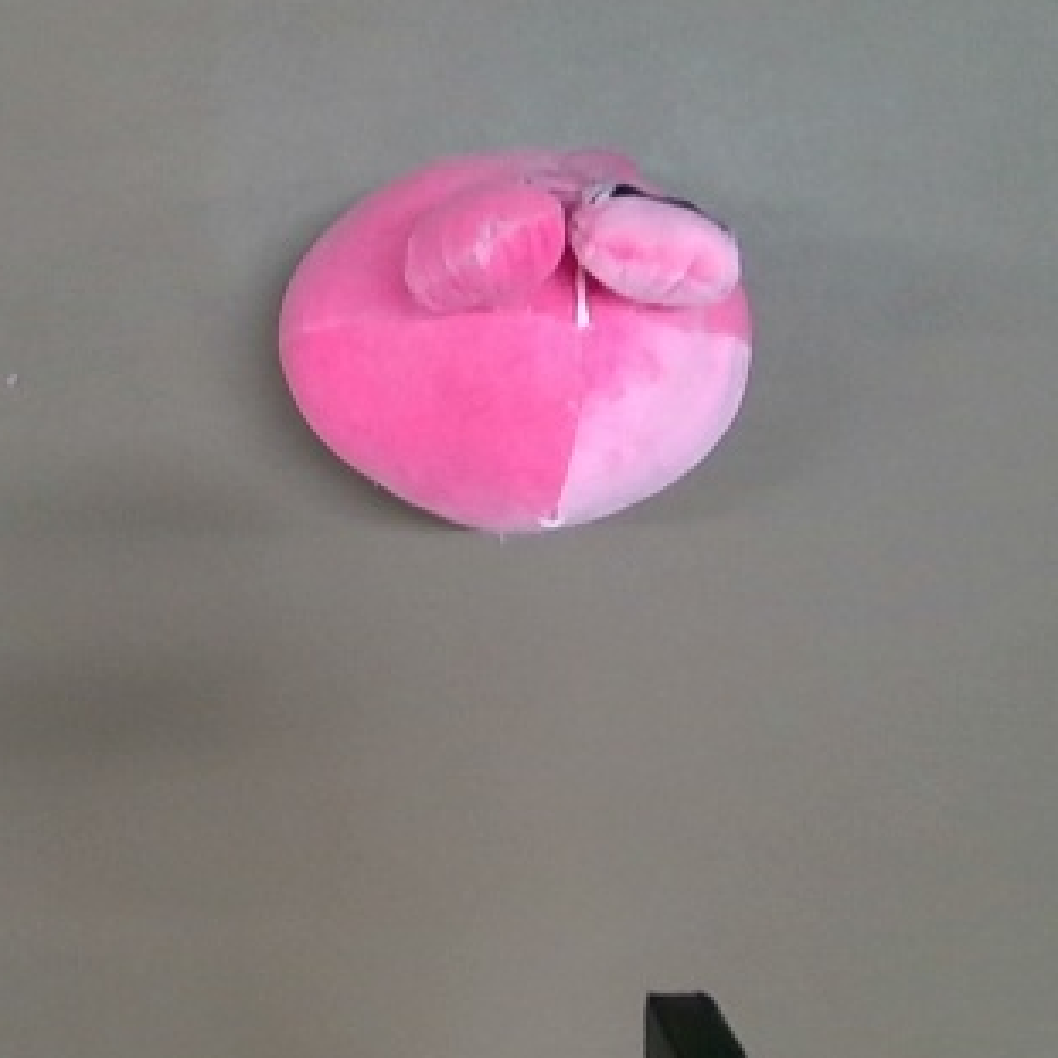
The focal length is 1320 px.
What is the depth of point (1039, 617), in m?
0.62
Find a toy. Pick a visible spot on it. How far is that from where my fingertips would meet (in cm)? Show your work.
Where the fingertips would meet: pixel (258, 1022), depth: about 16.4 cm
Toy: pixel (515, 335), depth: about 45.0 cm
Forward = object depth - fingertip depth = 45.0 - 16.4 = 28.6 cm
Right of the fingertips: about 6.9 cm
Down from the fingertips: about -13.1 cm
Straight-line distance = sqrt(forward^2 + right^2 + down^2) = sqrt(28.6^2 + 6.9^2 + (-13.1)^2) = 32.2 cm
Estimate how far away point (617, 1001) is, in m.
0.66
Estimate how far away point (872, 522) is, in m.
0.61
